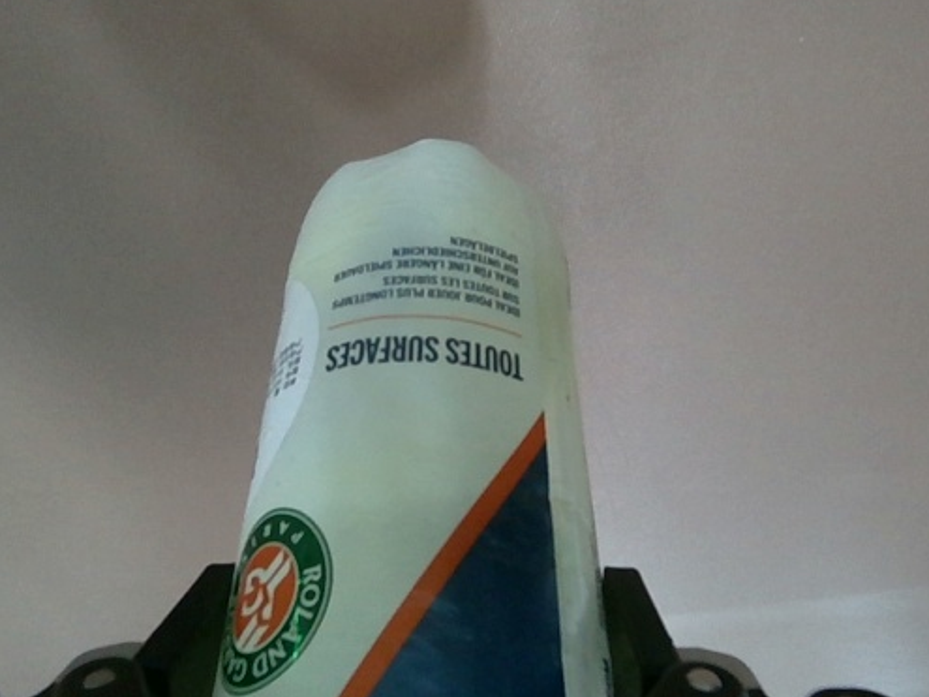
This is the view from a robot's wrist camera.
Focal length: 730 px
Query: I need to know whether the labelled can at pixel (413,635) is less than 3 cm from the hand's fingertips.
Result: Nope
